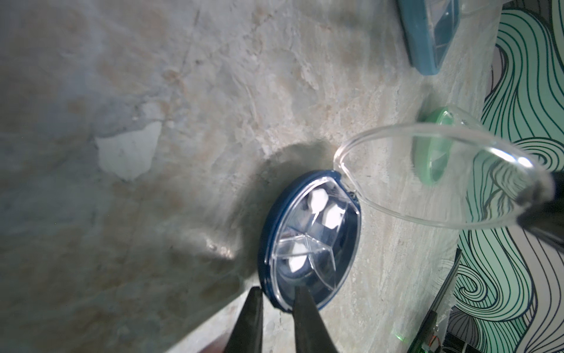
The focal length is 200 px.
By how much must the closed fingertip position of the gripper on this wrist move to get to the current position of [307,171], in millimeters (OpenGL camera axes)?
(17, 54, -20)

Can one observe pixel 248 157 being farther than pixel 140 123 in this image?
Yes

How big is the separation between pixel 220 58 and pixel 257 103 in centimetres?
2.1

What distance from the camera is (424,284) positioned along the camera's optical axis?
341mm

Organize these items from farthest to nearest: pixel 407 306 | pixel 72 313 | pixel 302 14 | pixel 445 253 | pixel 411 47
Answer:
pixel 445 253 → pixel 407 306 → pixel 411 47 → pixel 302 14 → pixel 72 313

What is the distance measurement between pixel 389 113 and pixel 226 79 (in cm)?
14.0

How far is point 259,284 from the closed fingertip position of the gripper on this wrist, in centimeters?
1.7

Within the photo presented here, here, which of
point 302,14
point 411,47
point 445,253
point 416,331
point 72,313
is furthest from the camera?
point 445,253

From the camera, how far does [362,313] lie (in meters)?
0.200

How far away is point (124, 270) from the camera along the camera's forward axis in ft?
0.226

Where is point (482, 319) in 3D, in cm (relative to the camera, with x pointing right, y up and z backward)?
(56.9, -36.5, -54.7)

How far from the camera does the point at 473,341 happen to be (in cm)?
58.0

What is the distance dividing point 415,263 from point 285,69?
1.029 feet

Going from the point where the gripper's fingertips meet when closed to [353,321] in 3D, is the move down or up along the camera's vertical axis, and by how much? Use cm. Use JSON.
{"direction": "down", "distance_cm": 7.9}

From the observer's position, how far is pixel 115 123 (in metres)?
0.061

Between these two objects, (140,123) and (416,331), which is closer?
(140,123)

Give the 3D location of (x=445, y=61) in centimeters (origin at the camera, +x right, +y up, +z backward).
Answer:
(18.9, 12.4, -22.3)

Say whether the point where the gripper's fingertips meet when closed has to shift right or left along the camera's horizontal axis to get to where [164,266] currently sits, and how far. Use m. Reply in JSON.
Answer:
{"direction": "left", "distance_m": 0.045}

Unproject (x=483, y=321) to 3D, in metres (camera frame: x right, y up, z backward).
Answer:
(0.571, -0.373, -0.547)

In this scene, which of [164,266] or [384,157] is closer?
[164,266]

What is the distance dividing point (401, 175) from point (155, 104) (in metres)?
0.207

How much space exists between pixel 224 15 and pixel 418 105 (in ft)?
0.664

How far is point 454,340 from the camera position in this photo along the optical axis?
610 mm

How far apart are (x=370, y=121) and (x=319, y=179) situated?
2.99 inches

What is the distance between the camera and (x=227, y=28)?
7.5cm

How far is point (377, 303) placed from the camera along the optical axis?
22.2 cm

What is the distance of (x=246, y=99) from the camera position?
8.5 centimetres
